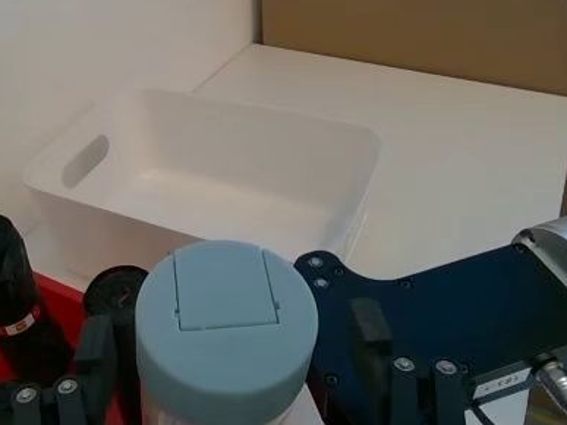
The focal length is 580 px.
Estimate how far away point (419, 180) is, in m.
0.660
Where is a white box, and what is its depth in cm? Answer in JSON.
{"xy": [161, 170], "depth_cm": 68.9}
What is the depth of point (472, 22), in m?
0.802
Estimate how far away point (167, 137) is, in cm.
66.5
